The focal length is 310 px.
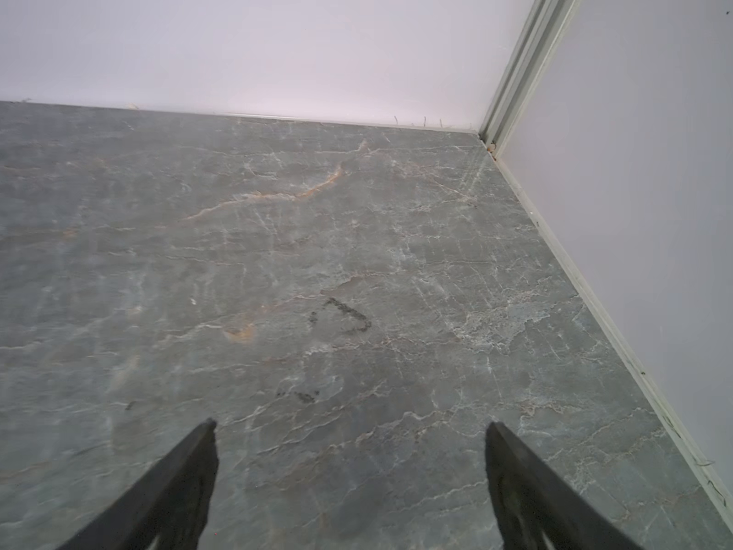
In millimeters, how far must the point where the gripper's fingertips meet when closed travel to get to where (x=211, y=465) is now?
124

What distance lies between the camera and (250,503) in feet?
0.557

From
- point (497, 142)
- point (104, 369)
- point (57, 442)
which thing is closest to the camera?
point (57, 442)

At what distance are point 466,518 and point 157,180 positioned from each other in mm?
372

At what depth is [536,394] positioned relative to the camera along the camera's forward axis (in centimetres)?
23.8

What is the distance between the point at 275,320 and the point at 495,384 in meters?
0.171

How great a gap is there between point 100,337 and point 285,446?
5.85 inches

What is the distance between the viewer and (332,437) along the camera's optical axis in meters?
0.196

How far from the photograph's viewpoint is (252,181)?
1.066 ft

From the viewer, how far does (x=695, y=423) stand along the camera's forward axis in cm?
23.7

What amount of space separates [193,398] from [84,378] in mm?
71

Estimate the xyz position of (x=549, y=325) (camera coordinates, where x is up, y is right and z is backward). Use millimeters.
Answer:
(-40, 157, -277)

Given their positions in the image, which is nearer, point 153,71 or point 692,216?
point 692,216

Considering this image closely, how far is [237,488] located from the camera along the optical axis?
0.172 meters

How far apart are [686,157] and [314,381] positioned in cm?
33.5

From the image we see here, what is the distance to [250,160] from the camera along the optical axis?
1.134 ft

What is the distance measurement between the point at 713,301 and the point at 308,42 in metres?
0.461

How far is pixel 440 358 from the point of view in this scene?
241 millimetres

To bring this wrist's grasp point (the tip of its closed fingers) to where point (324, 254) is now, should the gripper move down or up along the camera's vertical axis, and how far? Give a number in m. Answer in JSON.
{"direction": "up", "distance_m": 0.066}

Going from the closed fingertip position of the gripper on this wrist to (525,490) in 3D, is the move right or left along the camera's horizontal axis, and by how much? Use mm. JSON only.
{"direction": "right", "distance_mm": 44}

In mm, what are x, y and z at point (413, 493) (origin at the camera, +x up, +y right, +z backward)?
(-120, 27, -187)

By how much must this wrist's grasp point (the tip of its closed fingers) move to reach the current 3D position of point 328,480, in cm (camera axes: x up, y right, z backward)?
(-6.5, -1.6, -8.7)

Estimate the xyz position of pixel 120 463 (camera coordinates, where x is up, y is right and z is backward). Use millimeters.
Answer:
(-99, -139, -168)

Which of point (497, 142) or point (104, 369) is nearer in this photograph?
point (104, 369)

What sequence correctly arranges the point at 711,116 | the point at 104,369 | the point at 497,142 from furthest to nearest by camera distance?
the point at 497,142, the point at 711,116, the point at 104,369

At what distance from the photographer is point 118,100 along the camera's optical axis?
378 millimetres

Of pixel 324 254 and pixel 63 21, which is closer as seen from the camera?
pixel 324 254
